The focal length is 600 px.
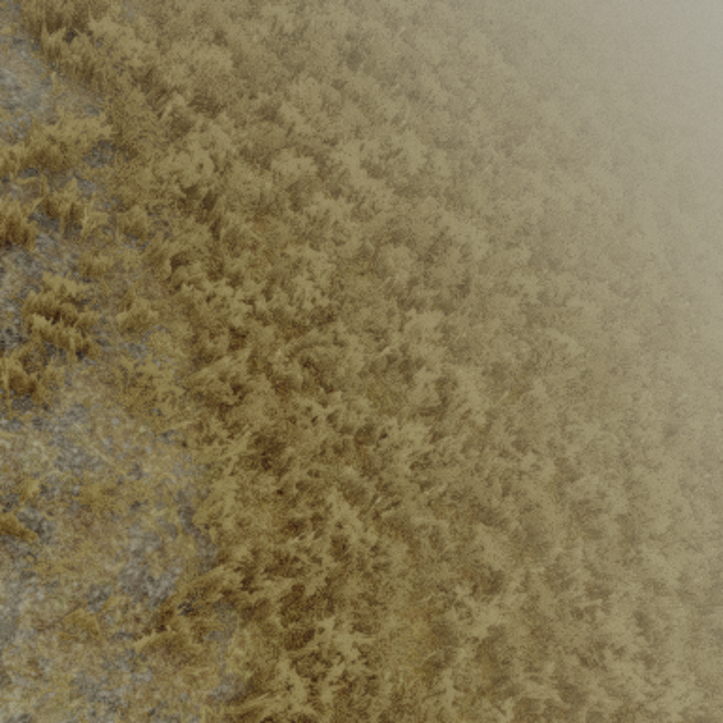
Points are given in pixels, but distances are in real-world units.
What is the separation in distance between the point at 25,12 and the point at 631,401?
29.7 ft

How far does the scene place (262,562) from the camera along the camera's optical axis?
15.6 ft

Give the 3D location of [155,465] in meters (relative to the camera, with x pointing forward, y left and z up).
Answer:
(4.79, 1.67, -0.86)

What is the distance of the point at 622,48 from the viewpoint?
64.4 ft

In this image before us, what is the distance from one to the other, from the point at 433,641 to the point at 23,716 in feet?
11.2

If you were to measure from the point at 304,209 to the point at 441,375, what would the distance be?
2.61 metres

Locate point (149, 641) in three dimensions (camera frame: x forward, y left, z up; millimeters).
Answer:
(3934, 1436, -1902)

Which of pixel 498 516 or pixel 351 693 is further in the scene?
pixel 498 516

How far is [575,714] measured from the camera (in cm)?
574

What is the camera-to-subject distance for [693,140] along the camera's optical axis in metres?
18.1

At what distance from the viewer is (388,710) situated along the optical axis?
15.2ft

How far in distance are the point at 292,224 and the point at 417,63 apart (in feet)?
17.4

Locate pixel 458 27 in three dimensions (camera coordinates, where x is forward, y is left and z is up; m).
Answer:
(13.32, -2.04, 7.03)

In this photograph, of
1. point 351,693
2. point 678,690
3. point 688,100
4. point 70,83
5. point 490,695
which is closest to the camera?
point 351,693

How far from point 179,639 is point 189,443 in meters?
1.62

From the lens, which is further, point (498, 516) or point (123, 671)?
point (498, 516)

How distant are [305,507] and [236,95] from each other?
207 inches

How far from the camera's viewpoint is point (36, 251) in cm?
523

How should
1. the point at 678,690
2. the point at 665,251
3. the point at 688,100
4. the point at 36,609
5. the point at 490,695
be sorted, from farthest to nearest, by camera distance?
the point at 688,100 → the point at 665,251 → the point at 678,690 → the point at 490,695 → the point at 36,609

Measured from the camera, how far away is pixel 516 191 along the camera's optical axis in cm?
1036

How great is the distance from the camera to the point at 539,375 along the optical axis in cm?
818

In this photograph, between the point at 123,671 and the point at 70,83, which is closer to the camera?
the point at 123,671

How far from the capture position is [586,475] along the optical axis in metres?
7.62
